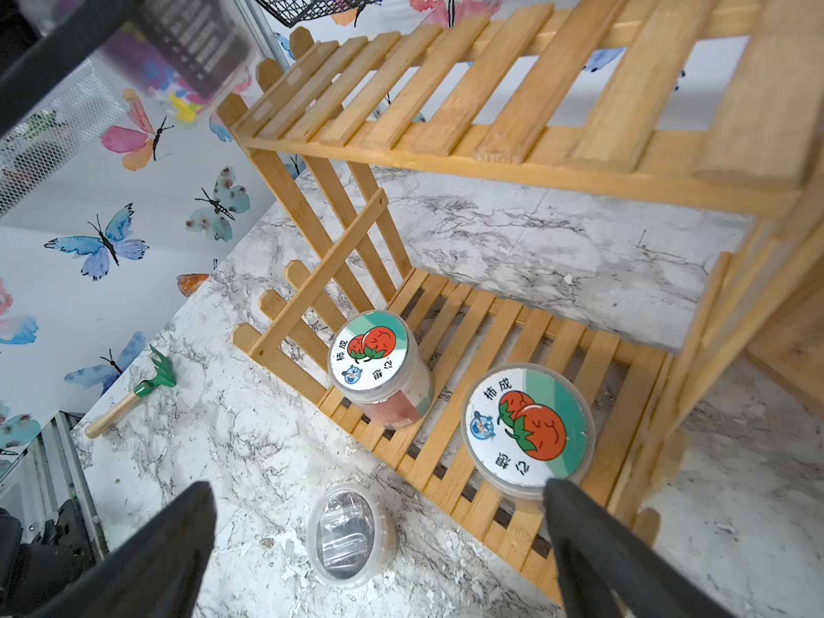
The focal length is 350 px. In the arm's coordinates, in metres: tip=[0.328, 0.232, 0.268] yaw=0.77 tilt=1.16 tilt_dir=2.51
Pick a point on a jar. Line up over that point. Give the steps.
Jar: at (380, 374)
Where the gripper would land: (487, 569)
Offset right in the image: about -0.054 m
Offset up in the image: about 0.123 m
Image right, in the arm's axes = (cos(yaw), sin(yaw)) = (cos(0.77), sin(0.77)) = (0.718, 0.696)
Image up, in the arm's axes = (-sin(yaw), cos(yaw)) = (-0.696, 0.718)
Move = offset right * image right + offset up * image up = -0.054 * (0.718, 0.696) + 0.123 * (-0.696, 0.718) = (-0.124, 0.051) m
Target = tip + move = (0.328, 0.232) + (-0.124, 0.051) = (0.204, 0.283) m
Distance to move = sqrt((-0.124)^2 + 0.051^2) = 0.134 m
Lined up before the move (within 0.02 m)? 0.134 >= 0.02, so no
